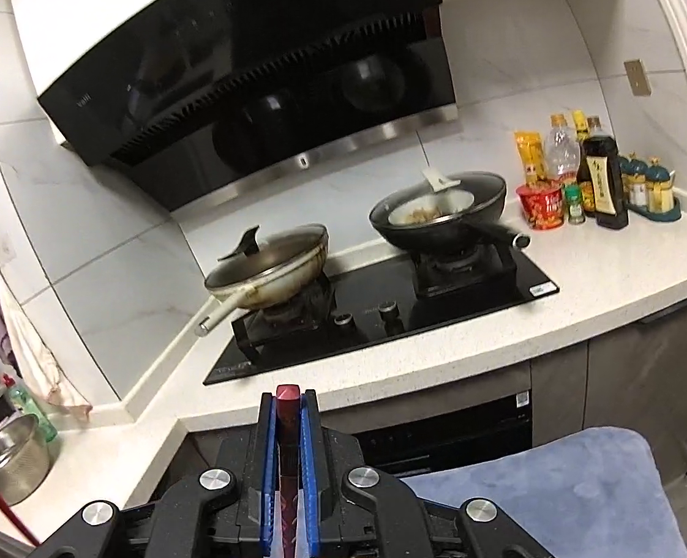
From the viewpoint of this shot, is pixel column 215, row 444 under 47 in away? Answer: Yes
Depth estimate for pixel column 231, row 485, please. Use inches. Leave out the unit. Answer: 2.7
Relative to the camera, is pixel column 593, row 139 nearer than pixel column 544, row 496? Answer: No
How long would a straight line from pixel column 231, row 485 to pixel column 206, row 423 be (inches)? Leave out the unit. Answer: 27.4
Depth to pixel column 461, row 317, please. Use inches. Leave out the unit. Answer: 26.6
